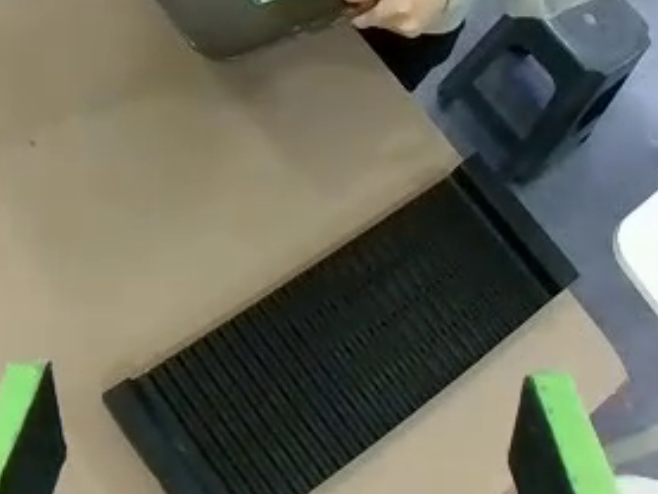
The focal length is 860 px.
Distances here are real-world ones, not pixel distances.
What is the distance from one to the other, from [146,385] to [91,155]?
256 mm

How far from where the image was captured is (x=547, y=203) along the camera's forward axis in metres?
2.043

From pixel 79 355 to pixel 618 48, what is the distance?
1418mm

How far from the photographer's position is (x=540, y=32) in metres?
1.757

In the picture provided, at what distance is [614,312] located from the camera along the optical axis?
1.956 m

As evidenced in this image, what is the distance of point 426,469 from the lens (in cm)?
80.8

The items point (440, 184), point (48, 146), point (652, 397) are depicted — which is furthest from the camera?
point (652, 397)

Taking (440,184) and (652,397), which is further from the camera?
(652,397)

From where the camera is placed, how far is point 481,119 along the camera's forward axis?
2.046 meters

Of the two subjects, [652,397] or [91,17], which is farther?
[652,397]

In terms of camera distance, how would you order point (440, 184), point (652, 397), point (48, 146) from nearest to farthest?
point (48, 146), point (440, 184), point (652, 397)

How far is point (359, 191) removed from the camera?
3.015ft

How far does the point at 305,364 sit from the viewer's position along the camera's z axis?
2.657 feet

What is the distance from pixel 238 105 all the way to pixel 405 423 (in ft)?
1.268

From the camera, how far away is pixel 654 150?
2182 mm

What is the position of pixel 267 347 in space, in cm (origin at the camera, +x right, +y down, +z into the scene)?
(-5.8, 9.7, 80.7)

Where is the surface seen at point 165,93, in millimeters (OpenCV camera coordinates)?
(-180, -167, 908)

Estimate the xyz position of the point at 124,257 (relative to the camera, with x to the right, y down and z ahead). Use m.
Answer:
(-0.202, 0.013, 0.827)

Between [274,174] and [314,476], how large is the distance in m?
0.322

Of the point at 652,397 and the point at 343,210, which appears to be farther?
the point at 652,397

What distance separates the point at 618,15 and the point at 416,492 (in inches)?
54.23

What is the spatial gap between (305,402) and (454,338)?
170 millimetres

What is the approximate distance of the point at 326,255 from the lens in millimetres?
880
